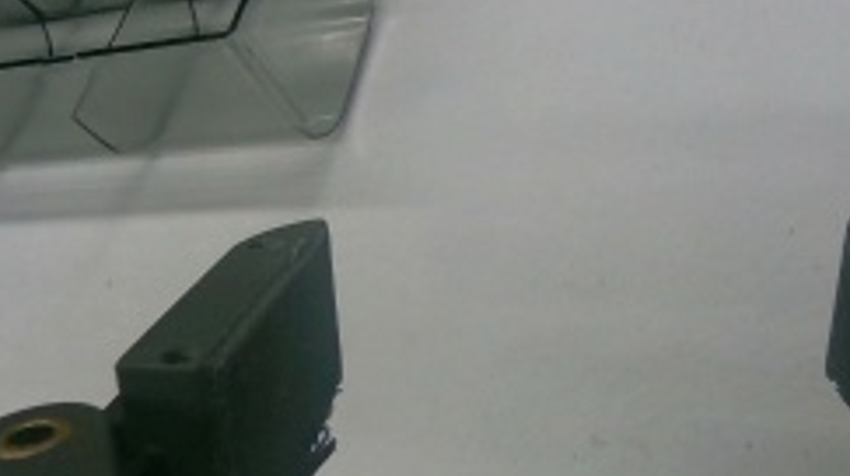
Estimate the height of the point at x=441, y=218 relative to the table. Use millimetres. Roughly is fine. 0mm
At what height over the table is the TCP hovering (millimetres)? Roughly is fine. 37mm
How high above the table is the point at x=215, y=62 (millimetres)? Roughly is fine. 35mm
